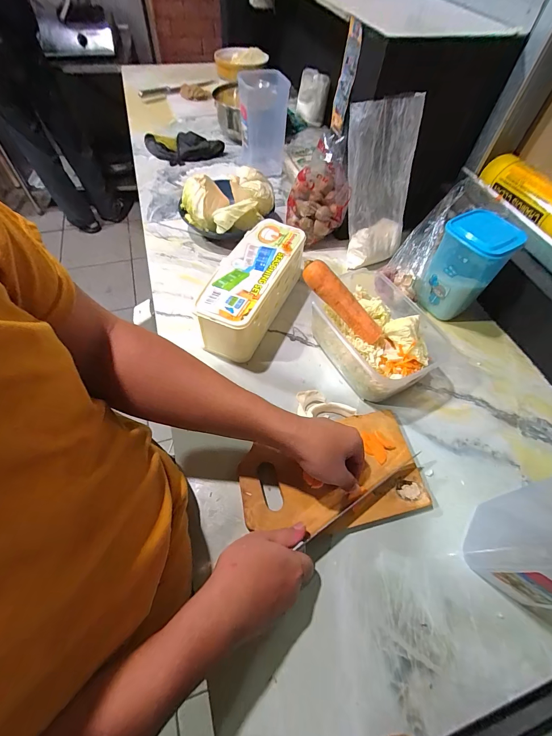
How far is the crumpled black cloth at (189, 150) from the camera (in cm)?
84.1
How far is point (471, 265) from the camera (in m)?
0.499
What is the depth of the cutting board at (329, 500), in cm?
41.7
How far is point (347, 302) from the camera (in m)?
0.456
